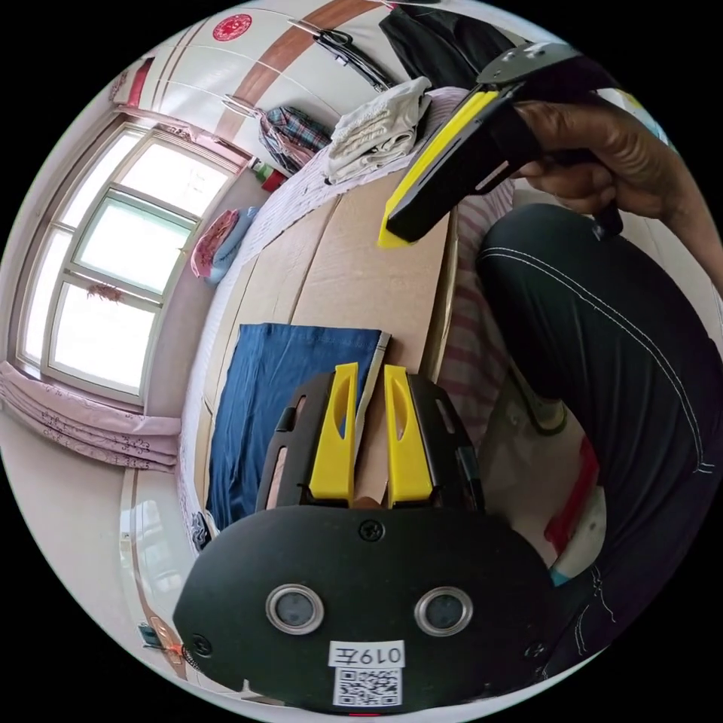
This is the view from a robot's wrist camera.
Query: What is the depth separation between the point at x=406, y=291 and the point at x=507, y=510, the farther of the two? Give it in centimetres.
Result: 35.9
Query: Is the point at x=229, y=452 out past 30 cm from the camera?
Result: yes
Query: Distance of the point at x=420, y=282 from the lens? Give it in centimetres.
Result: 31.1
Query: Report the point-to-point distance between the point at x=420, y=282 and the point at x=229, y=452. Give it in centimetres.
Result: 86.1
Query: Please tell me the depth of the point at x=297, y=307 as seen from the camera. Give it in centimetres.
Result: 53.6
